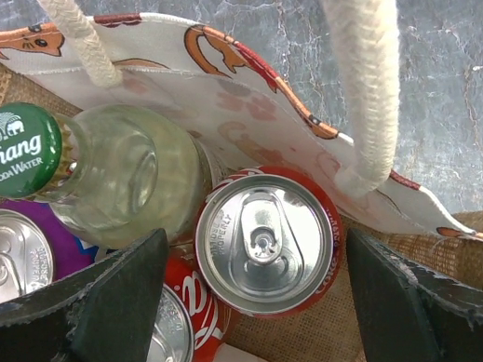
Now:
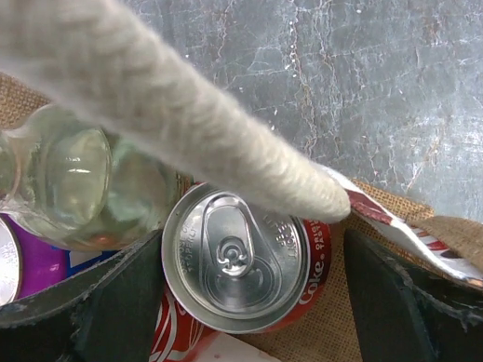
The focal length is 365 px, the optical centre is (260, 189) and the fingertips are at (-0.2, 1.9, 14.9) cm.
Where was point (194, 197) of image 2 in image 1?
[231, 189]
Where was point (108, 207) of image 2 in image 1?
[154, 201]
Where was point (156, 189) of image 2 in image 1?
[193, 185]
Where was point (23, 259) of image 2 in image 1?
[56, 260]
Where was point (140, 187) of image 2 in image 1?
[182, 183]
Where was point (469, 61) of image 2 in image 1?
[436, 94]
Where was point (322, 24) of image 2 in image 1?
[311, 57]
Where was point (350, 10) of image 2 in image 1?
[335, 47]
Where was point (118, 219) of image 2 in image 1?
[159, 211]
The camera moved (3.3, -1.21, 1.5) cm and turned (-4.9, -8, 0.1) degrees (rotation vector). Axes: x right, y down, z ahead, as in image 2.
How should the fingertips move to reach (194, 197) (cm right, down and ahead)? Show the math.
Match in image 1: (231, 189)
Lens distortion: small
With the camera's turn undone = (231, 189) rotated by (4.9, 8, -0.1) degrees = (282, 158)
Shift in x = 282 - 194 = 88 px
Pixels from centre = 282 - 260 = 22 px
Depth = (focal length · move right - pixels from centre · move ahead) / shift = (365 · 3.3 - 22 · 1.5) / 88 = (1204.5 - 33) / 88 = 1171.5 / 88 = 13.3 cm
Right of the camera = (x - centre x) · depth / focal length = (194 - 260) · 13.3 / 365 = -2.4 cm
Down from the camera = (y - centre y) · depth / focal length = (197 - 189) · 13.3 / 365 = 0.3 cm
Offset = (right, down, depth) - fingertips = (-2.4, 0.3, 13.3) - (-0.2, 1.9, 14.9) = (-2.2, -1.6, -1.6) cm
Is that point where the fingertips would close? no
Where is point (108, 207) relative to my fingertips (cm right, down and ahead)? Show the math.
Match in image 1: (154, 201)
Lens distortion: small
With the camera's turn undone = (154, 201) rotated by (4.9, 8, -0.1) degrees = (207, 170)
Shift in x = 207 - 108 = 99 px
Pixels from centre = 207 - 260 = -53 px
Depth = (focal length · move right - pixels from centre · move ahead) / shift = (365 · 3.3 - (-53) · 1.5) / 99 = (1204.5 - (-79.5)) / 99 = 1284 / 99 = 13.0 cm
Right of the camera = (x - centre x) · depth / focal length = (108 - 260) · 13.0 / 365 = -5.4 cm
Down from the camera = (y - centre y) · depth / focal length = (207 - 189) · 13.0 / 365 = 0.6 cm
Offset = (right, down, depth) - fingertips = (-5.4, 0.6, 13.0) - (-0.2, 1.9, 14.9) = (-5.2, -1.3, -1.9) cm
Is that point where the fingertips would close? no
